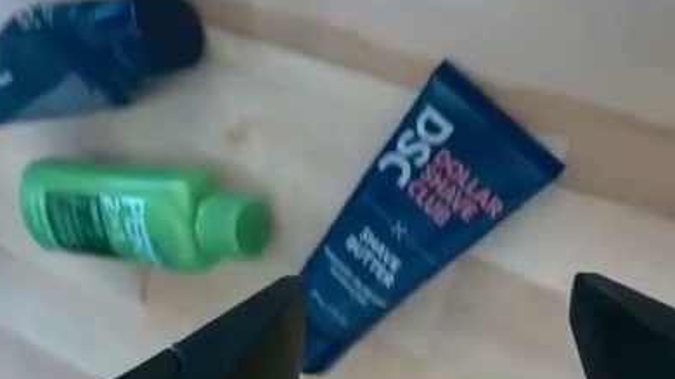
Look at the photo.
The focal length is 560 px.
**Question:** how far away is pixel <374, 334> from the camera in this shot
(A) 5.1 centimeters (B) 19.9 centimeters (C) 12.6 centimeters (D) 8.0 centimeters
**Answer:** (B)

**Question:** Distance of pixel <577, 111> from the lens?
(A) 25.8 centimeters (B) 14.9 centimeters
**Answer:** (B)

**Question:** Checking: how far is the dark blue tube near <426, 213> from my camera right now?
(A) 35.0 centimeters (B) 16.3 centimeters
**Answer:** (B)

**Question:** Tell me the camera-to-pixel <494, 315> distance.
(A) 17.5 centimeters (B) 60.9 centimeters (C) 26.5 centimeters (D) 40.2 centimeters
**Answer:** (A)

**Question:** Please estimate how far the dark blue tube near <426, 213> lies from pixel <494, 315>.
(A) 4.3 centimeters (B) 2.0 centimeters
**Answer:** (A)

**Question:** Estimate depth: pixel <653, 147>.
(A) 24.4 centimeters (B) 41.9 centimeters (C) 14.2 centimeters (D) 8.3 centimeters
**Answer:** (C)

